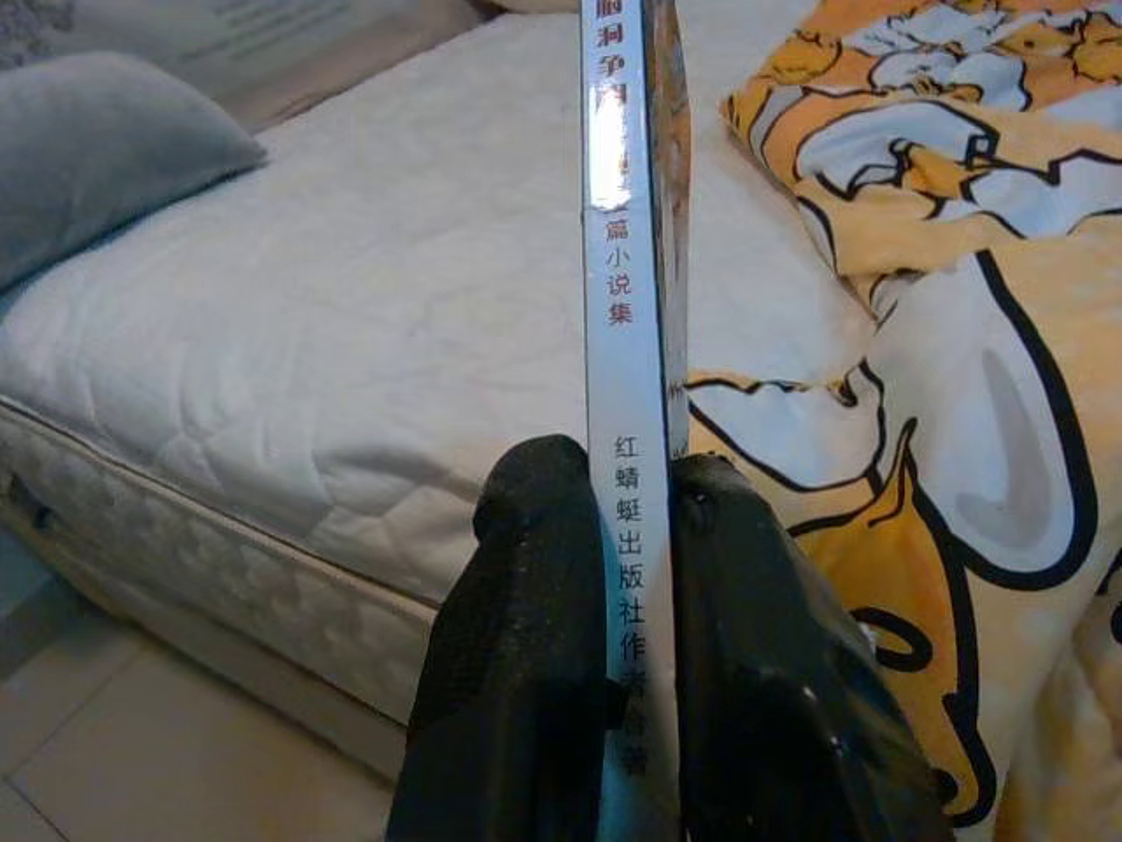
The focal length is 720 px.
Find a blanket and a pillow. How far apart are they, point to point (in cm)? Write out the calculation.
Blanket: pixel (940, 139), depth ~ 49.4 cm
Pillow: pixel (172, 148), depth ~ 85.0 cm
Gap in the image plane ~ 74.2 cm
Depth gap = 85.0 - 49.4 = 35.6 cm
Distance = sqrt(gap in the image plane**2 + depth gap**2) = sqrt(74.2**2 + 35.6**2) = 82.3 cm
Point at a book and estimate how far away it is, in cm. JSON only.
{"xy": [633, 71], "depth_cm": 10.4}
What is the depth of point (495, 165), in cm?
77.6
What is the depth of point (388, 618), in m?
0.488
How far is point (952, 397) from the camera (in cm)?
26.8
